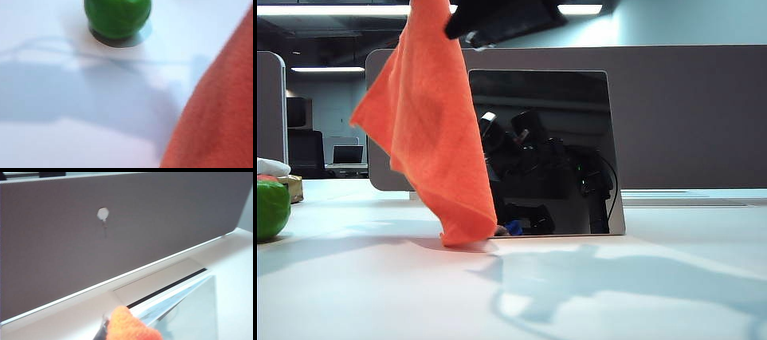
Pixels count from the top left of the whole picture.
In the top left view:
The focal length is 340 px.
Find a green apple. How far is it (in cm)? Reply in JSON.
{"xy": [116, 0], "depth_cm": 37.1}
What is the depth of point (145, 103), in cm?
37.8
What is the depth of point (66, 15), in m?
0.441
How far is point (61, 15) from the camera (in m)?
0.440
